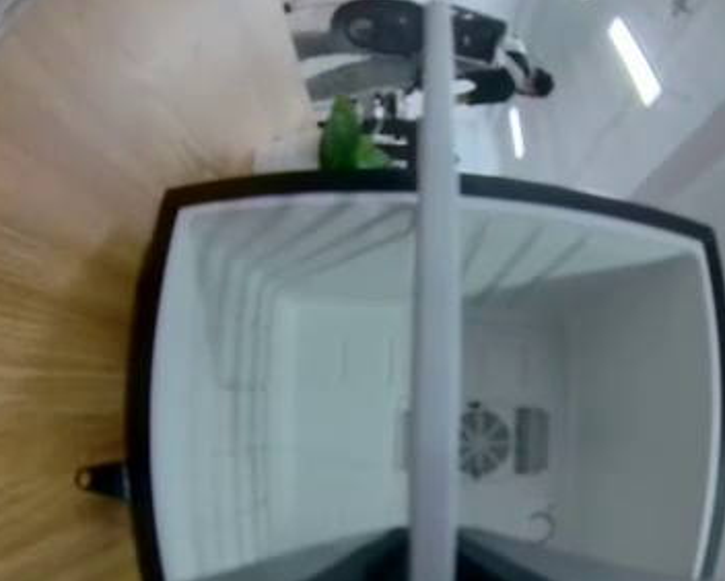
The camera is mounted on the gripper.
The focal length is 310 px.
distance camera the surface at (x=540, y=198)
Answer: 19.2 cm.
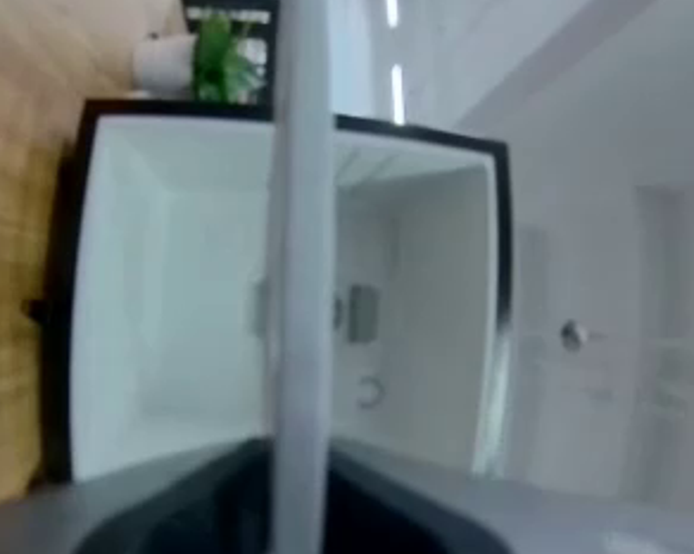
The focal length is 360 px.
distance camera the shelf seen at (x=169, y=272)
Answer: 46.6 cm.
